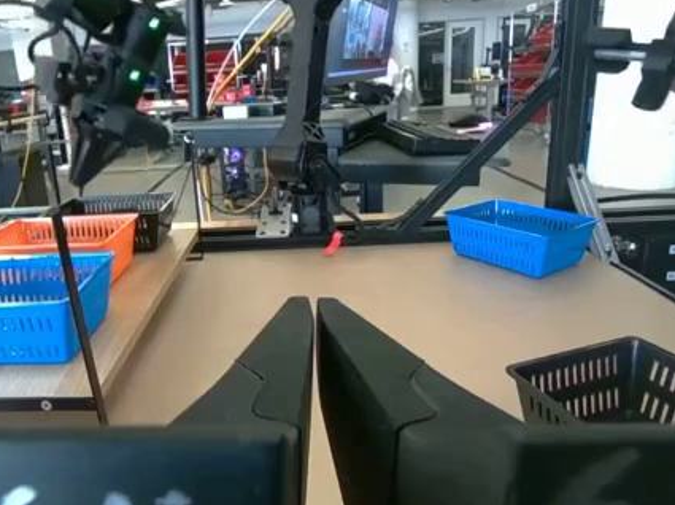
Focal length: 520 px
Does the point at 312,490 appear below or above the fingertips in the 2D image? Below.
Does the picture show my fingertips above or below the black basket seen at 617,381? Above.
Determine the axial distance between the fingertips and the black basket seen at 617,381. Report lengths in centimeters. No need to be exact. 21 cm.
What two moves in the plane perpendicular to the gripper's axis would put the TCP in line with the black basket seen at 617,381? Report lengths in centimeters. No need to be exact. Right by 24 cm; down by 17 cm.
